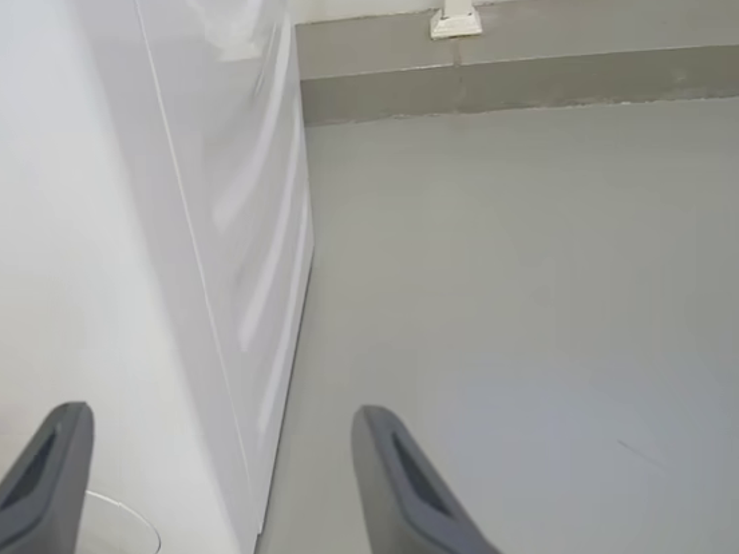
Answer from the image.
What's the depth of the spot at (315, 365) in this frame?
62.8 centimeters.
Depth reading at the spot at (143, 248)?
25.5 centimeters.
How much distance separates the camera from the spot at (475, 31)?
101.6 centimeters.
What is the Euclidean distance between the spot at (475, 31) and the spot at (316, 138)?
26.9 centimeters.
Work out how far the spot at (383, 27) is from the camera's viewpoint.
107.3 centimeters.
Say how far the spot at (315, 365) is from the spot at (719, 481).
31.8 centimeters.
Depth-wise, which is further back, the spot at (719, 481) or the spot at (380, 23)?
The spot at (380, 23).
